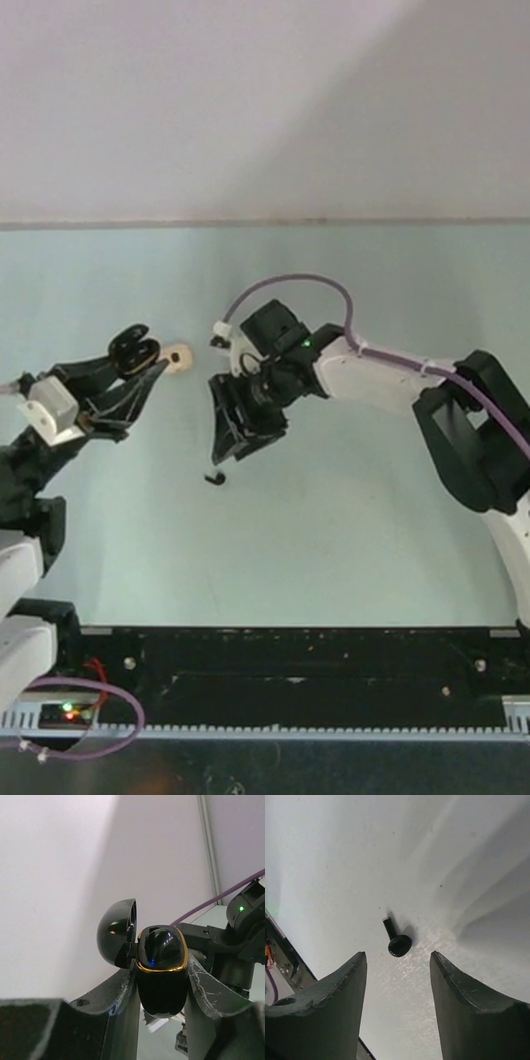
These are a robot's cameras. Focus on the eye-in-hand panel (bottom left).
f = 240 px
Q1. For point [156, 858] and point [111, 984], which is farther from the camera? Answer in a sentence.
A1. It's point [156, 858].

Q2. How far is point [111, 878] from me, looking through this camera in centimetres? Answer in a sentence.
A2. It's roughly 70.3 centimetres from the lens.

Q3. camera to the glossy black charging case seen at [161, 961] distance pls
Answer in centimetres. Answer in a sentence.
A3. The depth is 9.5 centimetres.

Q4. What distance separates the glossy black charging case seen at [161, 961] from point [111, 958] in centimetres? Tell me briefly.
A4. Somewhere around 2.0 centimetres.

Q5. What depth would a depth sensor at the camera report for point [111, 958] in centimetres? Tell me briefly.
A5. Looks like 9.7 centimetres.

